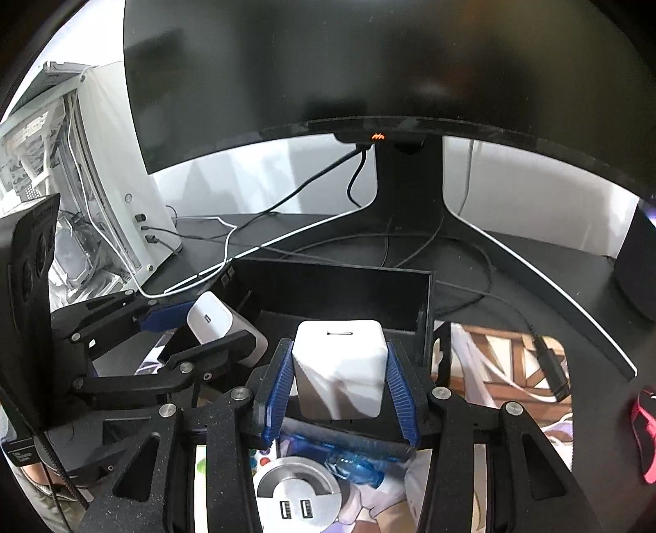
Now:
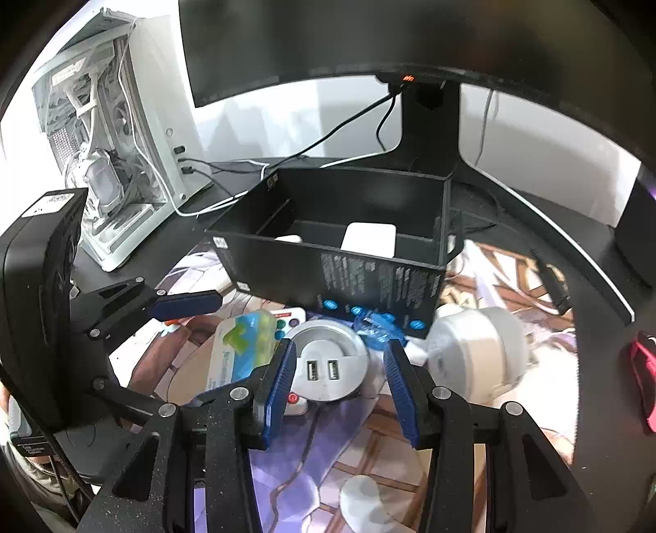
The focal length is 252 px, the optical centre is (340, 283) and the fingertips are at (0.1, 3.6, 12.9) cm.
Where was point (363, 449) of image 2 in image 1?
out of view
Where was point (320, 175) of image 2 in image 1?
[283, 268]
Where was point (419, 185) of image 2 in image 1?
[401, 279]
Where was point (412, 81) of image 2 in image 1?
[383, 139]
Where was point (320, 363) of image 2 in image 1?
[293, 503]
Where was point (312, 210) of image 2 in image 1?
[279, 303]
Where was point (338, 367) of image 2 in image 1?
[311, 506]
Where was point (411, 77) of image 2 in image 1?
[382, 135]
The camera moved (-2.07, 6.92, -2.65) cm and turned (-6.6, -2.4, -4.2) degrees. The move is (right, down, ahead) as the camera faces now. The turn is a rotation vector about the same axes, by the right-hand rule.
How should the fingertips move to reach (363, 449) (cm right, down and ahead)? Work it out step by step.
Match in image 1: out of view, so can't triangulate
Depth ≈ 13.0 cm
Right of the camera ≈ 1.4 cm
Down from the camera ≈ 10.2 cm
From the fingertips = (right, down, depth) - fingertips = (1.4, 10.2, 13.0) - (0.1, 3.6, 12.9) = (1.3, 6.6, 0.1) cm
If I closed now, would that point be between the fingertips? no
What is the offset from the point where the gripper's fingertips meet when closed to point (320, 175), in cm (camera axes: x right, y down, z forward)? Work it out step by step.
Match in image 1: (283, 268)
Lens distortion: too large to triangulate
Depth ≈ 23.5 cm
Right of the camera ≈ -1.9 cm
Down from the camera ≈ -10.9 cm
From the fingertips = (right, down, depth) - fingertips = (-1.9, -10.9, 23.5) - (0.1, 3.6, 12.9) = (-2.0, -14.5, 10.6) cm
If I closed now, would that point be between the fingertips? no
